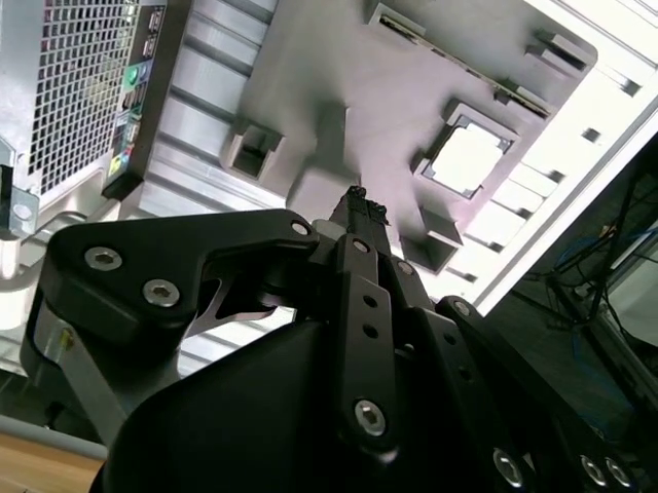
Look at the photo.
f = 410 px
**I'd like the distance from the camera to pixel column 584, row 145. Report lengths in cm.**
around 32.5 centimeters

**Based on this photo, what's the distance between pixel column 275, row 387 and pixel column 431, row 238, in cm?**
around 31.7 centimeters

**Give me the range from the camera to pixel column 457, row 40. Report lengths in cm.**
around 28.3 centimeters

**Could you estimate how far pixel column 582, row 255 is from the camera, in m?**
around 1.237 meters

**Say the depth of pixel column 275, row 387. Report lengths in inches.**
around 2.7 inches

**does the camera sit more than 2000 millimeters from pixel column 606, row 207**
no

